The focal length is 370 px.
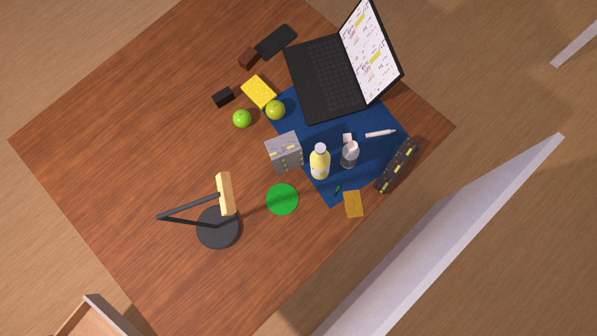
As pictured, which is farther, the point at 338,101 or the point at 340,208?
the point at 338,101

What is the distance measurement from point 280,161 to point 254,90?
0.323 m

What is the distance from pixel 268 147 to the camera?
1.045 metres

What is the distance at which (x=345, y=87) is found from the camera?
125.1cm

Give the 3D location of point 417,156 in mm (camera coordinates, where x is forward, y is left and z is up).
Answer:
(1187, -385, 38)

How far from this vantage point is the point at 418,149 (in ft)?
3.911

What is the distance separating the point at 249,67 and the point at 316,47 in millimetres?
245

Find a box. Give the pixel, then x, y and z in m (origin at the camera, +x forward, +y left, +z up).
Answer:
[223,97], at (1.229, 0.251, 0.238)

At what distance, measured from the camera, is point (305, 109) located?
123.7 centimetres

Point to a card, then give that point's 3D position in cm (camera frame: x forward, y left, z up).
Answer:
(353, 203), at (115.4, -17.3, -11.2)

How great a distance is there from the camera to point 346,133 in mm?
1199

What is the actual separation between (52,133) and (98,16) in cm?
131.2

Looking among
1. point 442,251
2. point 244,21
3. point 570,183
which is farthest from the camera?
point 570,183

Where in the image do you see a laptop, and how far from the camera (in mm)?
(344,67), 1271 mm

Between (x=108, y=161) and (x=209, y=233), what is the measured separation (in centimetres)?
44.0

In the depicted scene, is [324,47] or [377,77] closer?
[377,77]

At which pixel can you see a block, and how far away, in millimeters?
(248, 59), 1267 millimeters

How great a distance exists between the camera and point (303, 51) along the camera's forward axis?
129.7cm

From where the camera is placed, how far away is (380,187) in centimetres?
112.4

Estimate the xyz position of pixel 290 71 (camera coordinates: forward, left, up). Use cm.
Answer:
(127.9, 2.9, 33.5)

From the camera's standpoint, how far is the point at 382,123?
122.3 centimetres
